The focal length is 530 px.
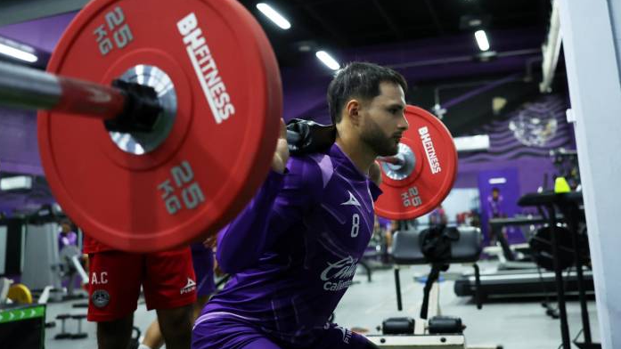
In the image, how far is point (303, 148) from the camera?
127 centimetres

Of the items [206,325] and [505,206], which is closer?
[206,325]

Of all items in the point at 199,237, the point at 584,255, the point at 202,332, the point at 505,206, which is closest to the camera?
the point at 199,237

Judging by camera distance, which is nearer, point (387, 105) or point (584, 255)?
point (387, 105)

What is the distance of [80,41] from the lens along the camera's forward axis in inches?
33.5

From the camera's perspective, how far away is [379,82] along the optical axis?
1.58 meters

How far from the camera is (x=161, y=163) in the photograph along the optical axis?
0.79 meters

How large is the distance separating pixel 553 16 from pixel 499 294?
4.15 meters

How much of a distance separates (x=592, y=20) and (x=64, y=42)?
2188 millimetres

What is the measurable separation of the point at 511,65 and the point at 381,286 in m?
6.80

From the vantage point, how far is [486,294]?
18.1ft

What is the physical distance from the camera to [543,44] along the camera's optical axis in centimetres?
1049

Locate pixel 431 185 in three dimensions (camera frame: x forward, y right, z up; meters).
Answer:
(2.15, 0.49, -0.05)

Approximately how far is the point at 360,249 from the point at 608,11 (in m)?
1.64

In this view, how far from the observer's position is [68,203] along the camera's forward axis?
844 mm

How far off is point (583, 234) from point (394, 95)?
2.95 meters

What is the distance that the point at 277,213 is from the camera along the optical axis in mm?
1255

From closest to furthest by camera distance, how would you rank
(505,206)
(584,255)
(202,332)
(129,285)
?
1. (202,332)
2. (129,285)
3. (584,255)
4. (505,206)

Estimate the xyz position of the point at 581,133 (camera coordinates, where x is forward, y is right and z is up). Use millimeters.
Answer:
(2362, 1203, 180)

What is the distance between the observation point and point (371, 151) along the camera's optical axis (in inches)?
62.8

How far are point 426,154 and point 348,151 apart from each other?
696 mm

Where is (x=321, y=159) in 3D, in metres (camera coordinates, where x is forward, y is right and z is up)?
(1.38, 0.03, 0.04)

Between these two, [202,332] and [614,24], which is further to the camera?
[614,24]
